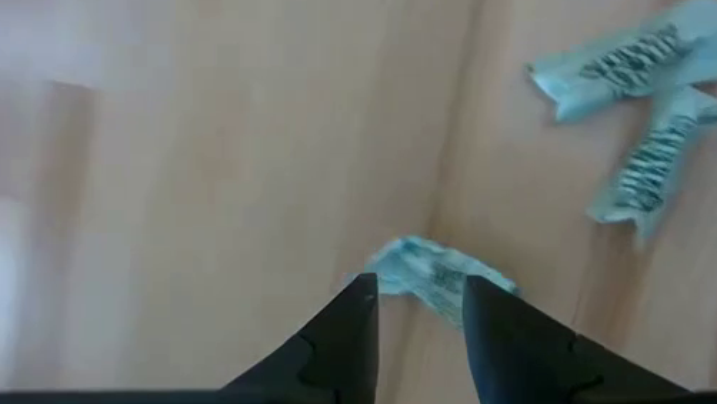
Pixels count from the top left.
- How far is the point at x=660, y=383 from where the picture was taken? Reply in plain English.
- In camera coordinates, the point at x=660, y=383 has a depth of 5.8 cm.
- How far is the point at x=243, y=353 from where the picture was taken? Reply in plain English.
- In camera coordinates, the point at x=243, y=353 has a depth of 17.9 cm.
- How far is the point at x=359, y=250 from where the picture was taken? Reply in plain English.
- In camera coordinates, the point at x=359, y=250 has a depth of 16.8 cm.
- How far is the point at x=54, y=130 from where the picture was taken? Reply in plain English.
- In camera coordinates, the point at x=54, y=130 has a depth of 19.2 cm.
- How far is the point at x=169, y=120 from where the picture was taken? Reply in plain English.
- In camera coordinates, the point at x=169, y=120 has a depth of 18.1 cm.
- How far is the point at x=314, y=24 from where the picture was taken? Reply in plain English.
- In camera coordinates, the point at x=314, y=24 has a depth of 16.8 cm.
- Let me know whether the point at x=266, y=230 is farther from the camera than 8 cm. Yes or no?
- Yes.
